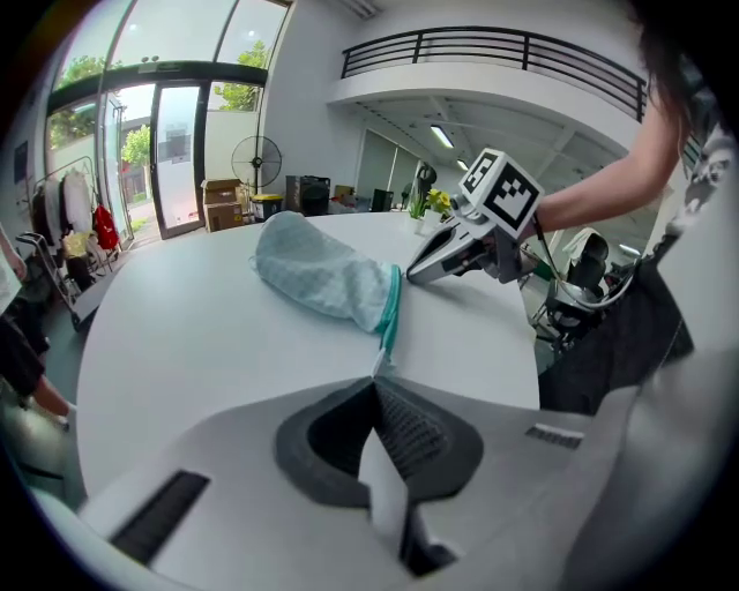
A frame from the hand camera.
the spot at pixel x=483, y=306 further from lens than the spot at pixel x=325, y=151 Answer: nope
How much greater is the camera distance to the spot at pixel x=418, y=135 than to the spot at pixel x=304, y=170, in metres? Number only. Answer: 0.96
Give me the direct distance from the spot at pixel x=304, y=170 to the spot at pixel x=483, y=306. Give it in metres. Number only. Answer: 3.54
Between the spot at pixel x=301, y=368 and the spot at pixel x=477, y=232, what's the distance, in metres? Number only. Answer: 0.22
Estimate the distance between the camera and the spot at pixel x=477, y=232. Give it in metres. Number only. Answer: 0.17
Given the spot at pixel x=254, y=173 and the spot at pixel x=301, y=368, return the one farther from the camera. Answer: spot at pixel x=254, y=173
How far would I have to move to get from the spot at pixel x=418, y=135 to the spot at pixel x=325, y=151 in a straight line, in metres? Number only. Answer: 2.78
